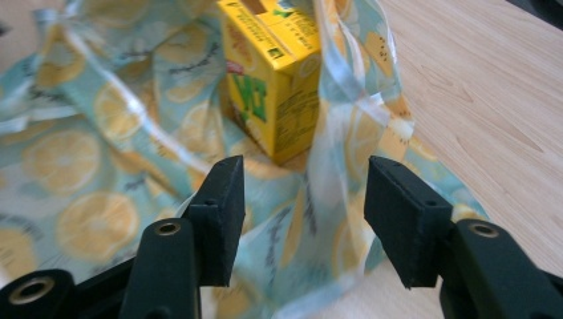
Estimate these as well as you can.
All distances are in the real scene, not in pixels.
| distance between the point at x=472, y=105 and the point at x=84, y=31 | 0.34 metres |
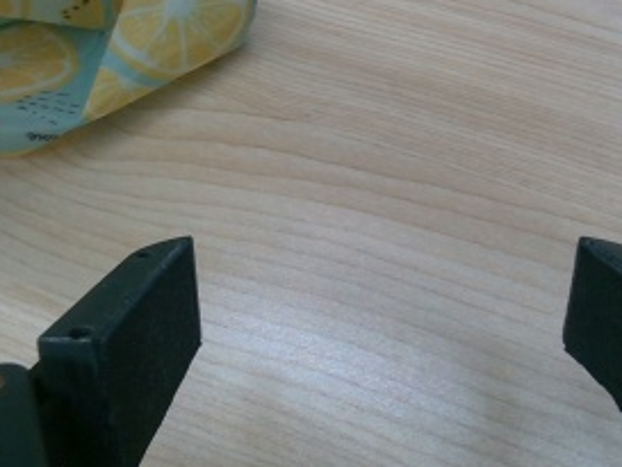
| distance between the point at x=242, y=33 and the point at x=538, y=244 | 0.12 metres |
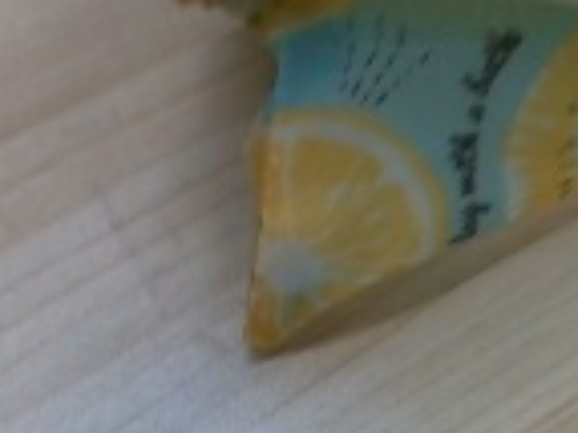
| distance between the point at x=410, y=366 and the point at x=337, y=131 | 0.04 metres |
